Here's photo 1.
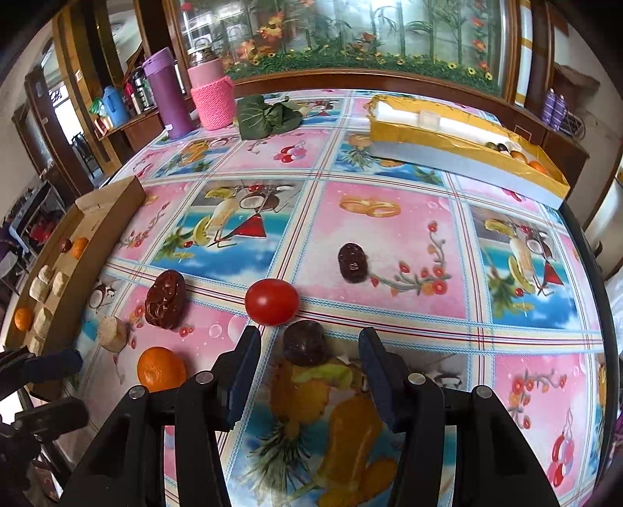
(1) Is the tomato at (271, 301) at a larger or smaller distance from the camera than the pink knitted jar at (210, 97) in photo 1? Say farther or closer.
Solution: Closer
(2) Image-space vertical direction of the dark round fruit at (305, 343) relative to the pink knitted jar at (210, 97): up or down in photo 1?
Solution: Down
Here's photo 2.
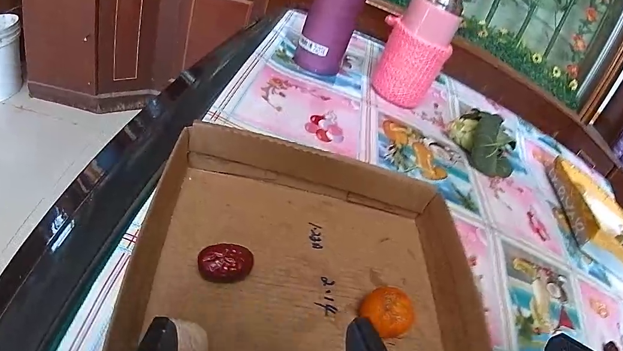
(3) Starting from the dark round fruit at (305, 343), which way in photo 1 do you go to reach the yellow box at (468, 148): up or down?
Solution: Up
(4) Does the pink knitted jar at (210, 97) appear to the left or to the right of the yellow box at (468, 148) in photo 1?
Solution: Left
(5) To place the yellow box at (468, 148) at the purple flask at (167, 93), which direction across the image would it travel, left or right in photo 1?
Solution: Left
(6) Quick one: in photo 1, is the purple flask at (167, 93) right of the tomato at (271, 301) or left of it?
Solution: Left
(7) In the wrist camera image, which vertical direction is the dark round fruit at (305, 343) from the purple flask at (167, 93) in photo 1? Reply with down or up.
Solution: Down
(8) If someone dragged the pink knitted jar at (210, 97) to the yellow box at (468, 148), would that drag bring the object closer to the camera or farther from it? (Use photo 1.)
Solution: Closer
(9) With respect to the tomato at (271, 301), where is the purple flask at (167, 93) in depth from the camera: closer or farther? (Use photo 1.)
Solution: Farther
